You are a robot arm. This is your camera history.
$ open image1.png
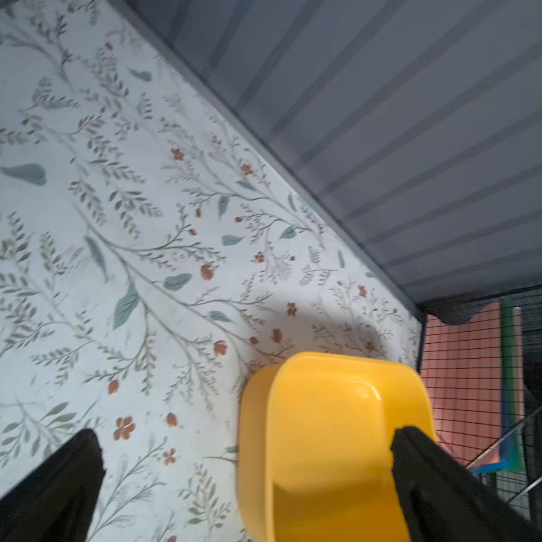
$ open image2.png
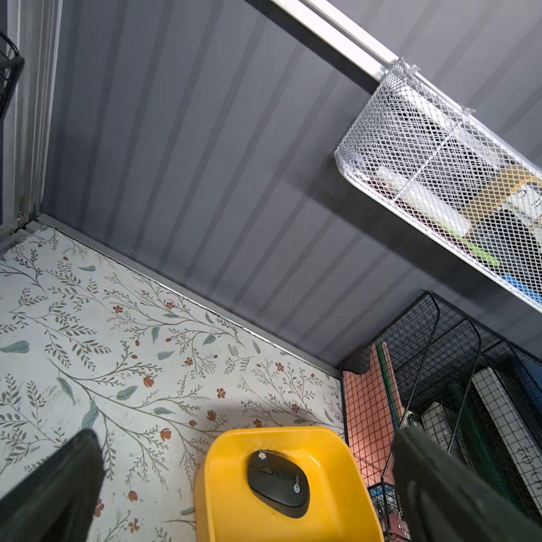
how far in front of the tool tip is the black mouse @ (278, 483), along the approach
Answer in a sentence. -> It's 18.1 cm.
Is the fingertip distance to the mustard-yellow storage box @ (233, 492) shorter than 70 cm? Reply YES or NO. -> YES
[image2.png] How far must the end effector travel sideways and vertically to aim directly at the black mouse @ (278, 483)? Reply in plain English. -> 4.6 cm to the right and 33.7 cm down to line up with the black mouse @ (278, 483).
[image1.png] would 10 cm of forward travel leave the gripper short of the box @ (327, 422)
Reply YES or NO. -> YES
